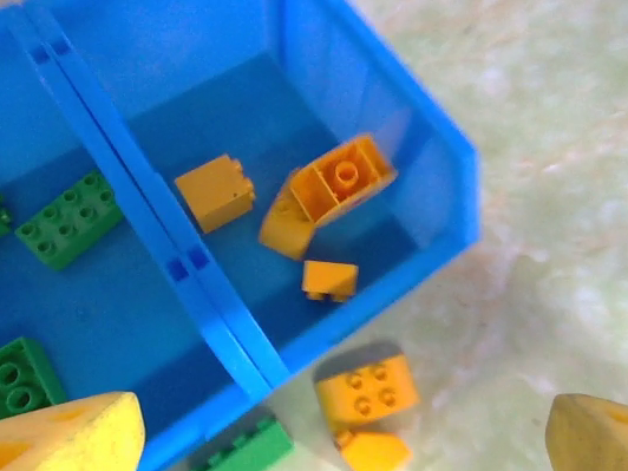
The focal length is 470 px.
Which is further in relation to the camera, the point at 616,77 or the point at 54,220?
the point at 616,77

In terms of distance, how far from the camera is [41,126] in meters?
0.309

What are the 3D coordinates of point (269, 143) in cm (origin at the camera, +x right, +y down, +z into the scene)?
(-3.3, -7.0, 35.6)

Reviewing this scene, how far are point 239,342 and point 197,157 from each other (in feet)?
0.583

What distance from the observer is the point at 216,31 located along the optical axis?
1.089ft

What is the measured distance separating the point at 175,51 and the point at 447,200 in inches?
8.31

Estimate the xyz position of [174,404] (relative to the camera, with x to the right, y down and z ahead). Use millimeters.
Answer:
(-88, 106, 293)

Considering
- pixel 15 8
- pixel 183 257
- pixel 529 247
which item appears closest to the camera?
pixel 183 257

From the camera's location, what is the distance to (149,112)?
1.172ft

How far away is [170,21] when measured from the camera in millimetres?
302

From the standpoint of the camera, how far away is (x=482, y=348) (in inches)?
12.45

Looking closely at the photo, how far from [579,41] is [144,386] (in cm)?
45.4

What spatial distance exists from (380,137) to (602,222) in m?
0.199

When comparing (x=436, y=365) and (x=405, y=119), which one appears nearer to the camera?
(x=405, y=119)

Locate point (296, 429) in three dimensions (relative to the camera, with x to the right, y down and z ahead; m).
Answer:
(-0.011, 0.124, 0.294)

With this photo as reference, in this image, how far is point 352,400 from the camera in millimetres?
283

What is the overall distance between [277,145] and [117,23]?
130mm

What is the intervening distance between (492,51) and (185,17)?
0.258 m

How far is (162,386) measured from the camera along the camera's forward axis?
296mm

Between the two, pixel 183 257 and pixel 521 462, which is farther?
pixel 521 462

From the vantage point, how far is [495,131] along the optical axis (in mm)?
373

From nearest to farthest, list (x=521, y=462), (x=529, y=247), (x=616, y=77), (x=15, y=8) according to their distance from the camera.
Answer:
(x=15, y=8), (x=521, y=462), (x=529, y=247), (x=616, y=77)

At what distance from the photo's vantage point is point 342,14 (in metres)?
0.264
